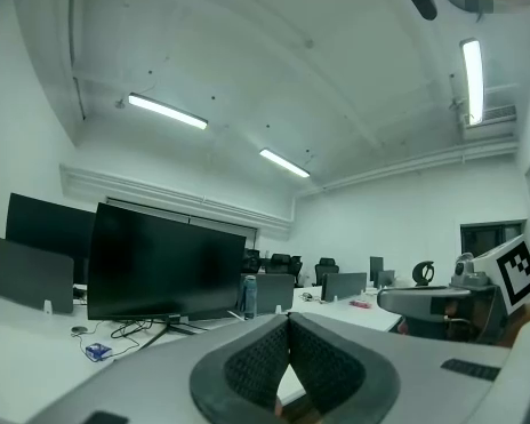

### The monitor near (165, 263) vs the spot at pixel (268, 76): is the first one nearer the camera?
Yes

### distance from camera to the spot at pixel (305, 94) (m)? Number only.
2.44

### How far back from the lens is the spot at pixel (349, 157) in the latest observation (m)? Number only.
3.60

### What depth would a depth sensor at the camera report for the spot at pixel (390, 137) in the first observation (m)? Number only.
2.72

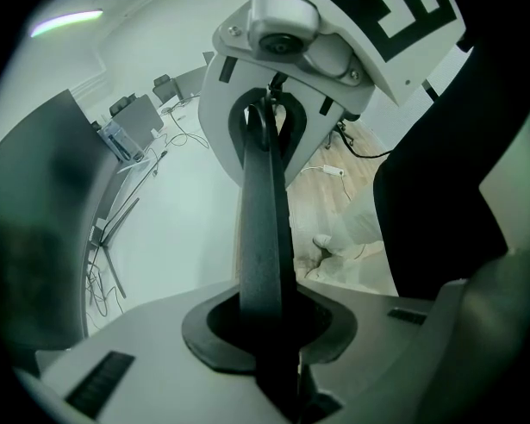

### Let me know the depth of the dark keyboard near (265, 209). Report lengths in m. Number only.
0.09

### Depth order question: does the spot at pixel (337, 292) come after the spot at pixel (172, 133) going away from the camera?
No

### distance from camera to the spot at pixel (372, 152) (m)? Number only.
1.36

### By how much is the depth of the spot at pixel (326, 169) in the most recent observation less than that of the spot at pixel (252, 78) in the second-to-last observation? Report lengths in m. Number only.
1.05

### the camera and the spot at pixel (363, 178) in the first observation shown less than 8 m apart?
Yes

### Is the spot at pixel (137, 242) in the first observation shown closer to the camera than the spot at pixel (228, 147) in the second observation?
No

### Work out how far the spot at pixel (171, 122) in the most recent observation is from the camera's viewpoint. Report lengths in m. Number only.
0.65

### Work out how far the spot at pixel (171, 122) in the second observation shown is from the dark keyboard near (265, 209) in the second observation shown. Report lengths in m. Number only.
1.02

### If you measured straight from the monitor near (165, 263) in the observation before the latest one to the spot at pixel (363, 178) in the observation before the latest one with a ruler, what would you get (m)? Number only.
3.76

